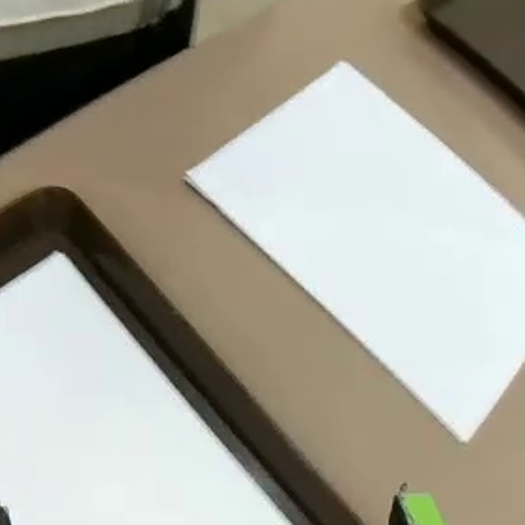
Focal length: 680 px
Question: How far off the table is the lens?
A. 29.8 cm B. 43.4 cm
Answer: B

